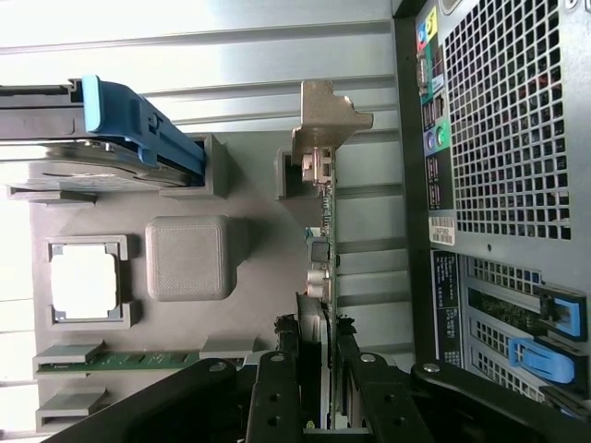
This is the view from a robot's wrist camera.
> What is the depth value of the spot at (555,95)? Use a full sentence.
The camera is separated from the spot at (555,95) by 5.0 in.
> From this vantage point, how far off is the spot at (166,53)? Use a full sentence.
Relative to the camera, the spot at (166,53) sits at a depth of 10.4 in.
> As seen in the photo, which lies farther from the camera: the spot at (320,20) or the spot at (496,210)? Use a full sentence.
Of the spot at (320,20) and the spot at (496,210), the more remote from the camera is the spot at (320,20).
> Depth to the spot at (250,178), please. Use a full sentence.
From the viewpoint of this photo, the spot at (250,178) is 10.3 in away.
> How far back from the lens is the spot at (292,288)? Use a full sentence.
The picture puts the spot at (292,288) at a depth of 10.4 in.
> Straight-line distance, the spot at (292,288) to the spot at (122,255)? Reply in plain English.
Straight-line distance, the spot at (292,288) to the spot at (122,255): 4.7 in.
